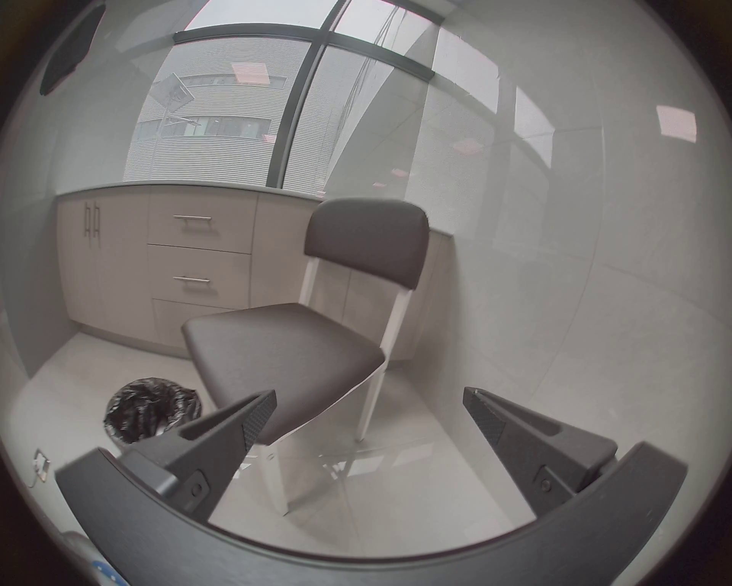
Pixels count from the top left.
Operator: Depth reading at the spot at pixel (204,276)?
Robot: Around 60.5 cm.
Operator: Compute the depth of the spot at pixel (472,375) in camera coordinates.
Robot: It's about 64.8 cm away.
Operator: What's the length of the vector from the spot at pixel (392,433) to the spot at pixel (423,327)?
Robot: Around 50.8 cm.
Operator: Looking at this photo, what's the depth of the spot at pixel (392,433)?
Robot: Looks like 68.0 cm.
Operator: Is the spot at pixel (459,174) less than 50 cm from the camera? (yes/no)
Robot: no
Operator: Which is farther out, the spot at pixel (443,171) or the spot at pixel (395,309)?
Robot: The spot at pixel (443,171), it's more distant.
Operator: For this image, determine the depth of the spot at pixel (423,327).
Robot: That's 95.7 cm.
